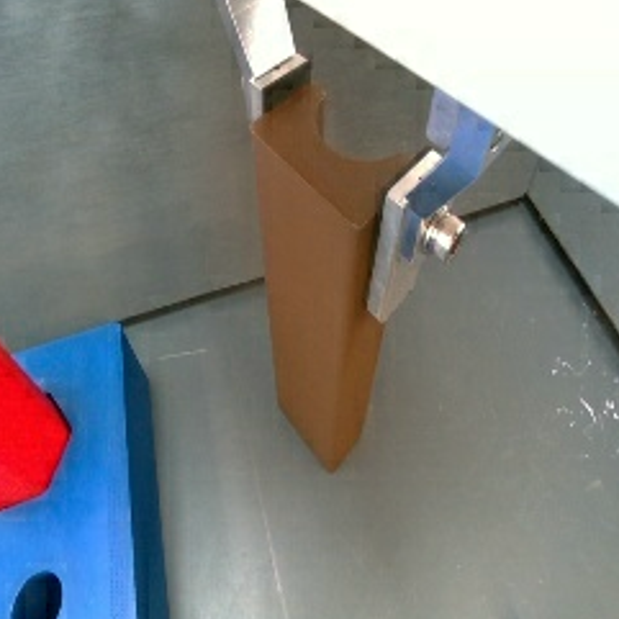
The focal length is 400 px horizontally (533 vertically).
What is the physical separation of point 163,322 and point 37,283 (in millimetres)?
78

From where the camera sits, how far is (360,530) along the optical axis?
8.63 inches

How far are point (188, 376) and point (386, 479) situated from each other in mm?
132

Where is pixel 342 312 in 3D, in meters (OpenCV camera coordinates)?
(0.012, 0.001, 0.144)

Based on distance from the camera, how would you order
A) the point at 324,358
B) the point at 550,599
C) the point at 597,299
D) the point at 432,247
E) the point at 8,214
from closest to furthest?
the point at 432,247 → the point at 324,358 → the point at 550,599 → the point at 8,214 → the point at 597,299

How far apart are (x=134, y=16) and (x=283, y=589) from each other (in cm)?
25.8

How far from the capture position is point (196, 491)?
0.741 feet

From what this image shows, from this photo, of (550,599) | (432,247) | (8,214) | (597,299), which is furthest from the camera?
(597,299)

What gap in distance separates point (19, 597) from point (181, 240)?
0.542 feet

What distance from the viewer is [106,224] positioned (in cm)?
25.3

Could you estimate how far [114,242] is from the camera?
0.26m

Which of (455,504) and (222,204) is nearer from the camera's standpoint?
(455,504)

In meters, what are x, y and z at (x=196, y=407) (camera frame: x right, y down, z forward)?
(-0.070, 0.046, 0.248)

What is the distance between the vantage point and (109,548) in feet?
0.55

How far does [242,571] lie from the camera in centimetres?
20.9

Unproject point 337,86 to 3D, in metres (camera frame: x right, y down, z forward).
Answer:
(0.019, -0.113, 0.273)

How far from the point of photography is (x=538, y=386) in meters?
0.26

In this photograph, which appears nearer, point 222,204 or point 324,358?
point 324,358

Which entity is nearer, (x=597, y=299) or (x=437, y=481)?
(x=437, y=481)

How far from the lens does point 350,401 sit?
0.20 meters

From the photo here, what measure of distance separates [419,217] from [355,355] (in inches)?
2.84

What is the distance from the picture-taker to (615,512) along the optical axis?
0.23 m

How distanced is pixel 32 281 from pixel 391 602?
0.835 feet
